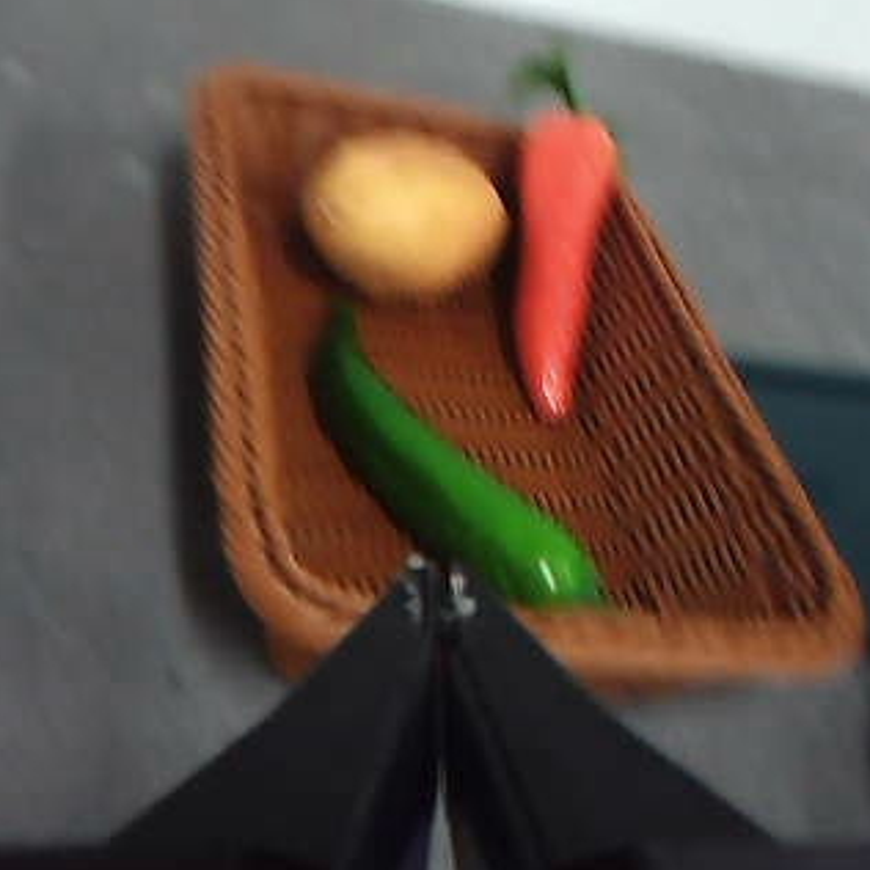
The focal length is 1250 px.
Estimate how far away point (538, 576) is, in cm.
37.6
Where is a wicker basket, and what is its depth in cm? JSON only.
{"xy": [260, 516], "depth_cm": 32.4}
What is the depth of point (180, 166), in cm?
55.0
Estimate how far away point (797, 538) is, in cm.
40.7
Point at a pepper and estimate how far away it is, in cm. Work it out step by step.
Position in the image: (441, 477)
Endpoints: (400, 525), (469, 458)
Size in the image = sqrt((469 - 400)^2 + (525 - 458)^2) = 96 px
Actual size: about 3.2 cm
Depth = focal length * actual size / size in the image = 1250 * 3.2 / 96 = 41.7 cm
